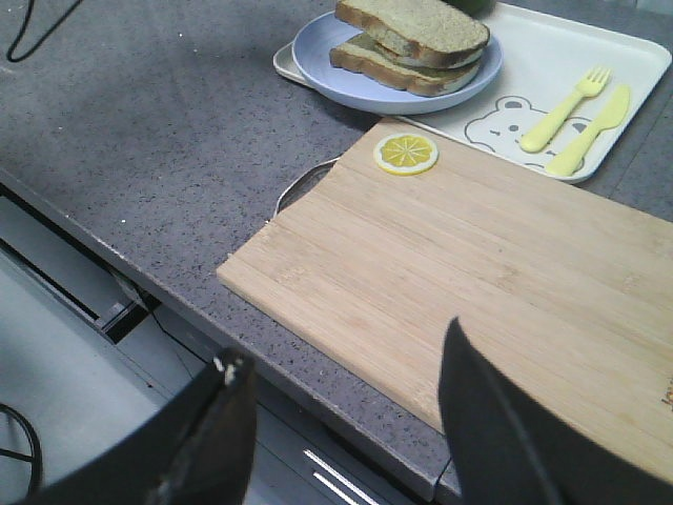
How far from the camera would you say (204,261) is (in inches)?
17.03

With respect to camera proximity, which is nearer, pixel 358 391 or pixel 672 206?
pixel 358 391

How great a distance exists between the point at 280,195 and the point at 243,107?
14.9 cm

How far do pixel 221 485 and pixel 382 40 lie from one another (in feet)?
1.658

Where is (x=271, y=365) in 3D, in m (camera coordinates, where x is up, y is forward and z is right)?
(-0.089, 0.367, -0.043)

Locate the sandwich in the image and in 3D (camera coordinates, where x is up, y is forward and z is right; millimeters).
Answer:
[415,37], at (198, 509, 81)

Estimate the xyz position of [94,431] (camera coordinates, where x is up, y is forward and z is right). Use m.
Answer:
(-0.437, 1.193, -0.546)

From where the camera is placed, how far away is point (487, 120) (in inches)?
20.53

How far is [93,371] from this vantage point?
1.296 metres

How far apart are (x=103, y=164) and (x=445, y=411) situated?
501mm

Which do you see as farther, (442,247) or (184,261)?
(184,261)

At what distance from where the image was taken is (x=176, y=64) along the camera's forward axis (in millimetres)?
644

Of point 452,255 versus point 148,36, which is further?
point 148,36

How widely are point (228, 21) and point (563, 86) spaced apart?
17.14 inches

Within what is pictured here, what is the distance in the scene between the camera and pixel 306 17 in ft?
2.291

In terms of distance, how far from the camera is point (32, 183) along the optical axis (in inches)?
20.32

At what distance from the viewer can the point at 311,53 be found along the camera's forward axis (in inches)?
23.01

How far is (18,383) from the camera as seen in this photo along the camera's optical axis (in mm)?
1291
